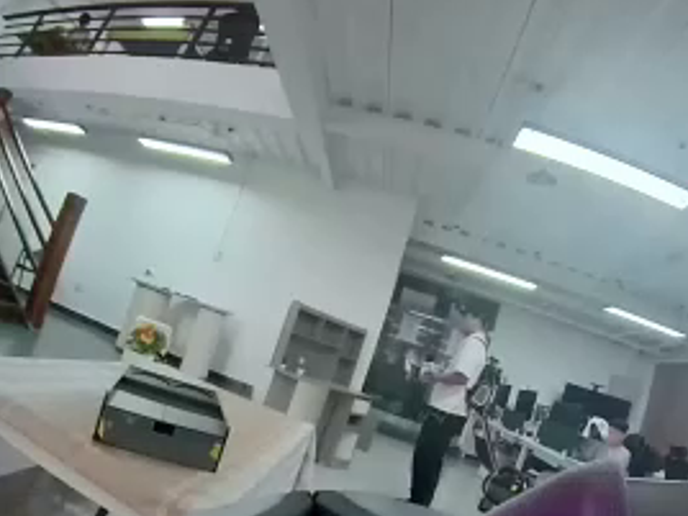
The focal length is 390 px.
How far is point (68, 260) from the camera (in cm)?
450.6
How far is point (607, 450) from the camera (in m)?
2.82
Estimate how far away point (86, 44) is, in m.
3.83
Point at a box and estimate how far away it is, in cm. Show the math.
Location: (165, 414)
Edges: (104, 401), (228, 436)
Size in the image = √((228 - 104)² + (436 - 401)²) = 129 px
Real size ≈ 20.0 cm
Depth = focal length · real size / size in the image = 390 · 20.0 / 129 = 60.5 cm
